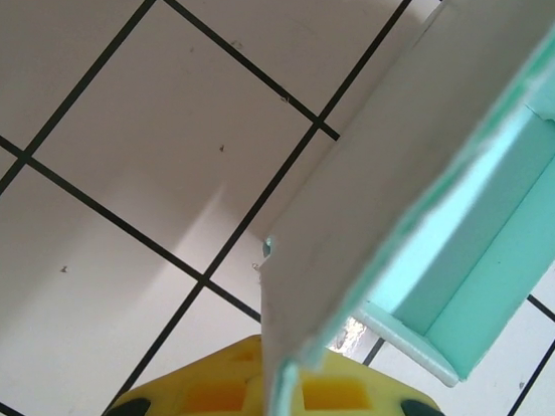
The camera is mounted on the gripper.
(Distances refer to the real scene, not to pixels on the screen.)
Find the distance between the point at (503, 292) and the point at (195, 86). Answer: 18.2 cm.
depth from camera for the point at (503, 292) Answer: 19.8 cm.
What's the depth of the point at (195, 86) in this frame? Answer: 19.3 cm.
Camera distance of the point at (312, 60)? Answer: 20.6 cm.
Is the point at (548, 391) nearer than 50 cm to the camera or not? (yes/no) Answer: Yes.
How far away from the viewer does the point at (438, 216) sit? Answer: 21.7 cm.
